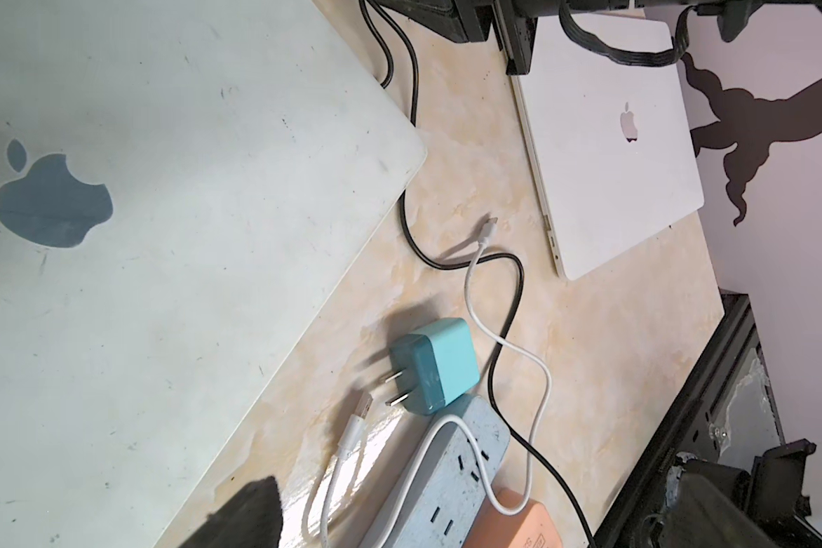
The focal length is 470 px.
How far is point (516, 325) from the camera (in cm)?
35.6
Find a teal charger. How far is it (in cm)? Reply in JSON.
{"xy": [433, 353], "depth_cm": 26.9}
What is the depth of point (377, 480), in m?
0.265
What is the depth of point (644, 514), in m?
0.426
